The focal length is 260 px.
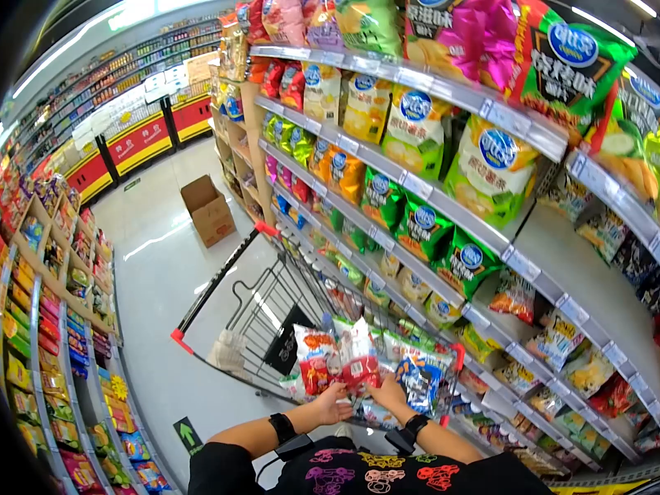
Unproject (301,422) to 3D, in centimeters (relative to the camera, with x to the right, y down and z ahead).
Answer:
(-6.5, 32.8, 39.8)

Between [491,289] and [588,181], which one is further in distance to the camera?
[491,289]

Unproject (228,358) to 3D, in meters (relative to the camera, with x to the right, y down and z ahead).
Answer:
(-0.287, 0.301, 0.612)

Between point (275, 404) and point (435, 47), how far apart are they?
5.385 ft

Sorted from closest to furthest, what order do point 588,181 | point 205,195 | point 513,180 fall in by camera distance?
1. point 588,181
2. point 513,180
3. point 205,195

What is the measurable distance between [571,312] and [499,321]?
242 mm

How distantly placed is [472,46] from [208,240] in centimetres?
205.0

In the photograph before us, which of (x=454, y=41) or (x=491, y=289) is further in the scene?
(x=491, y=289)

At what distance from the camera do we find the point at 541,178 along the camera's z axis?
0.574 metres

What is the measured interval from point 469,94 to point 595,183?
0.898 feet

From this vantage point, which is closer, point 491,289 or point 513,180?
point 513,180

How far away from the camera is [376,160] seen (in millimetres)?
634

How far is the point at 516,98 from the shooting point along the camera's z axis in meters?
0.282

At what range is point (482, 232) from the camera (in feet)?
1.568

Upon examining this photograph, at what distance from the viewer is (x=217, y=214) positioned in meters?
1.873

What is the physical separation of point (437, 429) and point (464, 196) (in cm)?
50.5

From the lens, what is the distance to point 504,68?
0.334 m

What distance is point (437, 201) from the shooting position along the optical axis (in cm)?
54.1

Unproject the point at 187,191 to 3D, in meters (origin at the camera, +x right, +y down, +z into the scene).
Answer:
(-1.235, -0.472, 1.907)

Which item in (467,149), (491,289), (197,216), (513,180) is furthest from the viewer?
(197,216)

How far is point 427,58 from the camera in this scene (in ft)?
1.184

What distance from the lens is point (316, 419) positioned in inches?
16.42

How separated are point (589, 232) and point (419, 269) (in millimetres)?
559
